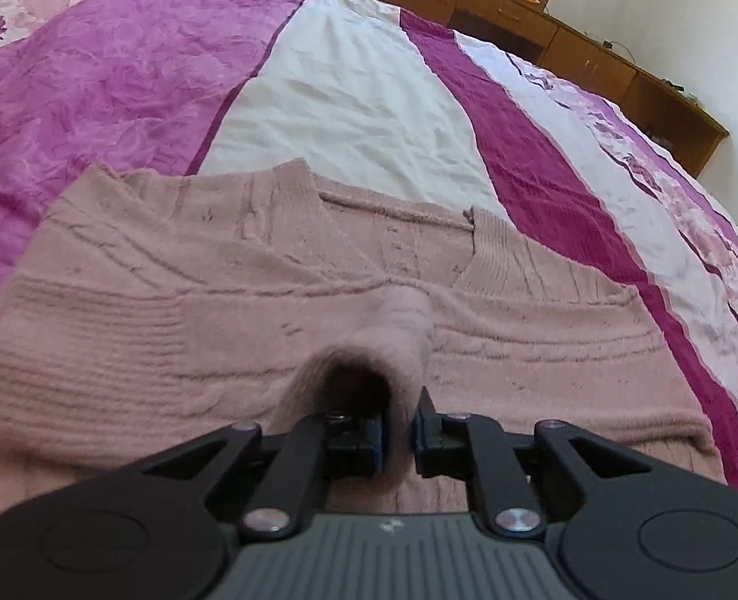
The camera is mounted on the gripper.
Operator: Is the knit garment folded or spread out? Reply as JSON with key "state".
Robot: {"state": "folded"}
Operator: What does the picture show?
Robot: A black gripper pinches a raised fold of a pink knitted garment lying on a purple, white and magenta patterned cover, with wooden furniture in the background.
Operator: Tell me: the spot at pixel (388,137) or the spot at pixel (539,28), which is nearer the camera? Reply in plain English.
Robot: Depth-wise, of the spot at pixel (388,137) and the spot at pixel (539,28), the nearer is the spot at pixel (388,137).
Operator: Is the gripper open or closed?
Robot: Mostly closed, pinching fabric
Operator: Range to the spot at pixel (228,247) (inches)? No need to be exact. Reply in plain English.
Robot: The camera sees the spot at pixel (228,247) at a depth of 9 inches.
Operator: Along the camera's viewing axis, how much farther is the spot at pixel (425,81) than the spot at pixel (100,211) (inches)? No need to be exact. Reply in plain English.
Robot: The distance from the camera to the spot at pixel (425,81) minus the distance to the spot at pixel (100,211) comes out to 16 inches.
Operator: What's the range from the camera to the dusty-pink knit cardigan near (225,289) (inches)? No need to be exact. Reply in plain English.
Robot: The depth of the dusty-pink knit cardigan near (225,289) is 8 inches.
